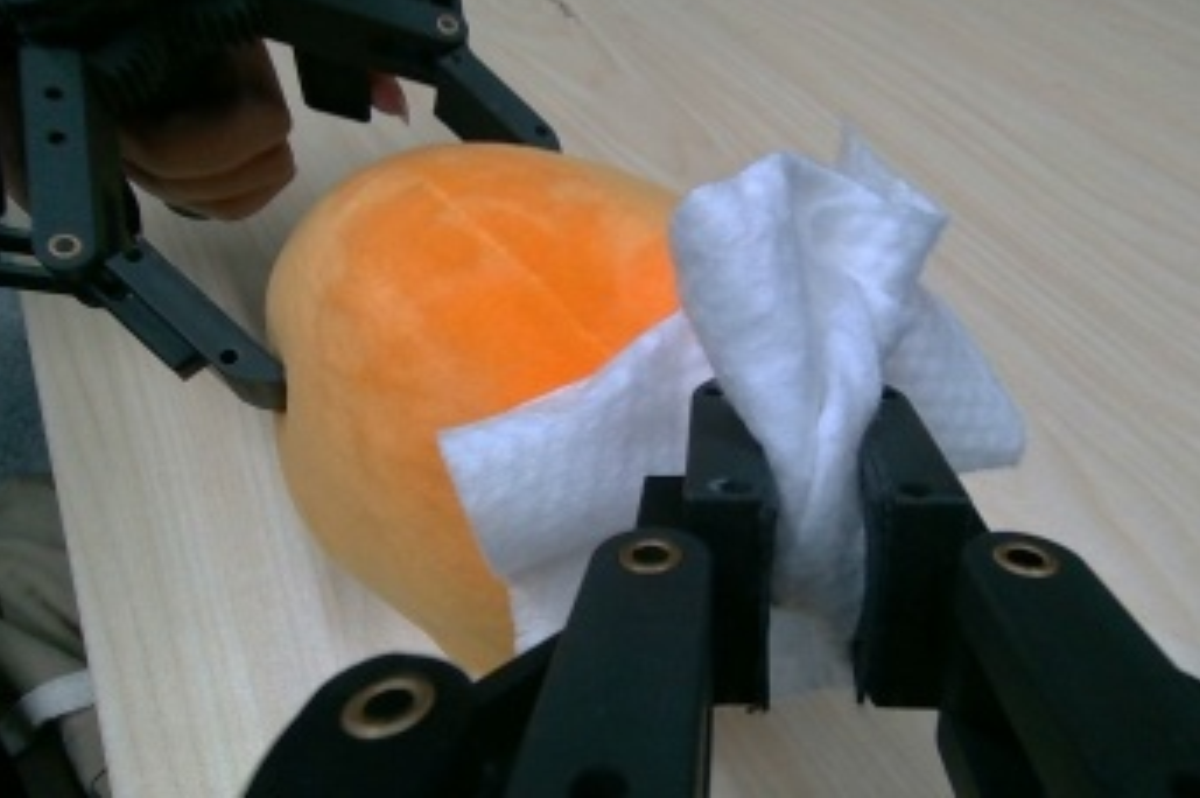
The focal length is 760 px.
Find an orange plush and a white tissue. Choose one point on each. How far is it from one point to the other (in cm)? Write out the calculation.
Orange plush: pixel (474, 274), depth ≈ 12.1 cm
White tissue: pixel (813, 323), depth ≈ 9.2 cm
Offset across the image ≈ 5.1 cm
Depth offset = 12.1 - 9.2 = 2.9 cm
Total distance = sqrt(offset across the image^2 + depth offset^2) = sqrt(5.1^2 + 2.9^2) = 5.9 cm
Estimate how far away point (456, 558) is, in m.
0.118
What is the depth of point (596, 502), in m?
0.101
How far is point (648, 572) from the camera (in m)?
0.066
